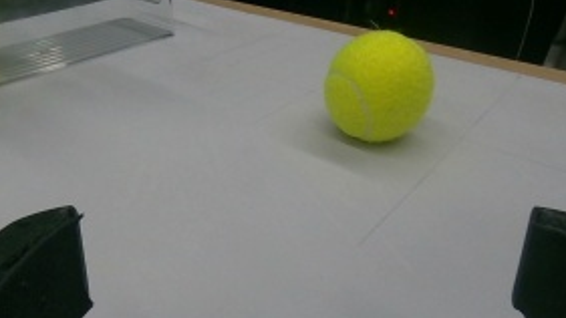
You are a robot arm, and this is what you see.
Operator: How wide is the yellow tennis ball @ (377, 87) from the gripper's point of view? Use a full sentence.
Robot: The yellow tennis ball @ (377, 87) measures 6.1 cm across.
